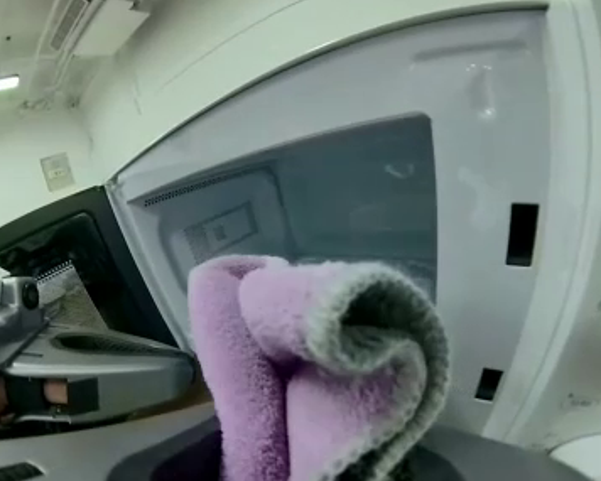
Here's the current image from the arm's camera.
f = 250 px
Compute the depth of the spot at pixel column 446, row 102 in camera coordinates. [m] Depth: 0.075 m.
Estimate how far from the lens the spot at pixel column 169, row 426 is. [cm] The depth is 6.2 cm.
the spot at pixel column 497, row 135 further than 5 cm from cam yes
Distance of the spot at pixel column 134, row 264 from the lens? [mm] Roughly 258 mm from the viewpoint.
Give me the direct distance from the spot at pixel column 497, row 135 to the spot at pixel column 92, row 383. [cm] That's roughly 19.6 cm.
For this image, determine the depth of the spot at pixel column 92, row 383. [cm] Roughly 9.0 cm from the viewpoint.
